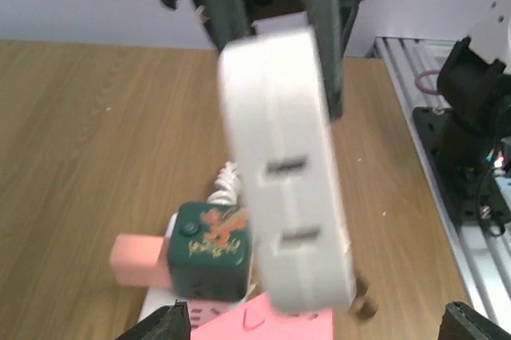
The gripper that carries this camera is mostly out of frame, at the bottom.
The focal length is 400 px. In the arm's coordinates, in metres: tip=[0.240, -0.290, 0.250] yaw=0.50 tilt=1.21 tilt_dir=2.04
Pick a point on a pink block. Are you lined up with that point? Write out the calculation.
Pink block: pixel (139, 262)
Where the gripper would land if lowered straight down: (312, 329)
Offset right in the picture ≈ -0.110 m
Offset up in the picture ≈ 0.118 m
Picture right, in the arm's axes = (cos(yaw), sin(yaw)) = (cos(0.50), sin(0.50)) = (0.878, 0.479)
Picture up, in the arm's axes = (-sin(yaw), cos(yaw)) = (-0.479, 0.878)
Move = offset right · picture right + offset up · picture up = -0.110 · (0.878, 0.479) + 0.118 · (-0.479, 0.878) = (-0.153, 0.051) m
Target = tip + move = (0.240, -0.290) + (-0.153, 0.051) = (0.087, -0.239) m
Distance to move = √((-0.153)² + 0.051²) = 0.161 m
Lined up (within 0.02 m)? 0.161 ≥ 0.02, so no
